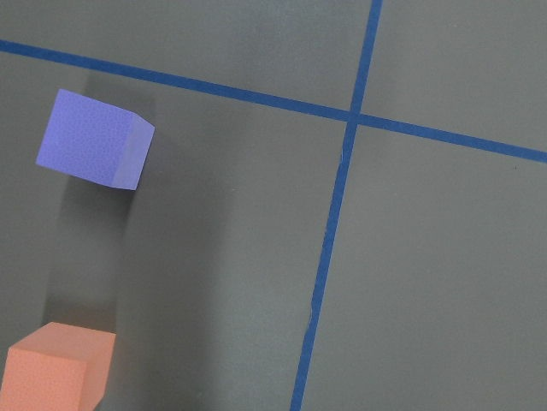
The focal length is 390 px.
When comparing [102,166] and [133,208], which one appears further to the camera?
[133,208]

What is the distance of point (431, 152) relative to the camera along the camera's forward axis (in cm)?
37.5

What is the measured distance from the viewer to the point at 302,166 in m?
0.371

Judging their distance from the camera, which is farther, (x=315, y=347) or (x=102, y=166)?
(x=315, y=347)

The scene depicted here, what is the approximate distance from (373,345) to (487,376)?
0.117m

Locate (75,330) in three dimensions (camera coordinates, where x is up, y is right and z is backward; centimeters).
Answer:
(-11.4, -17.9, -35.5)

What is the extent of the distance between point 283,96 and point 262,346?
23.6cm

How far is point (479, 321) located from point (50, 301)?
407 mm

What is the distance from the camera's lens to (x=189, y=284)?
36.9 centimetres

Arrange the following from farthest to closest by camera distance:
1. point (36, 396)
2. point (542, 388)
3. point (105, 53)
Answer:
point (542, 388), point (105, 53), point (36, 396)

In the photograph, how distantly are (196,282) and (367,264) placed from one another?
16.3 cm

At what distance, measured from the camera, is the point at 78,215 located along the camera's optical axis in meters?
0.364

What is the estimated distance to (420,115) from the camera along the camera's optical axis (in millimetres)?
374

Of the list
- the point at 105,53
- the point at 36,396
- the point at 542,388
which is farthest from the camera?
the point at 542,388

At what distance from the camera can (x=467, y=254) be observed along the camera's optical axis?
379 mm

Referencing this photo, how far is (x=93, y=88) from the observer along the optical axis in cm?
36.1

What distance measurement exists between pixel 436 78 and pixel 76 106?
317 mm

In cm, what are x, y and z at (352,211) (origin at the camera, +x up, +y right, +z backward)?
(-0.7, 7.5, -37.4)

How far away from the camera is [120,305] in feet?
1.204

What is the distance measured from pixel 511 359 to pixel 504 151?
20.2 centimetres

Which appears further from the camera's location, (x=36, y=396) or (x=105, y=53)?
(x=105, y=53)

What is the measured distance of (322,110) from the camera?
0.370 m

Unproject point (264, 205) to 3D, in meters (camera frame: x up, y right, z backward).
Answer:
(-0.002, -0.009, -0.370)
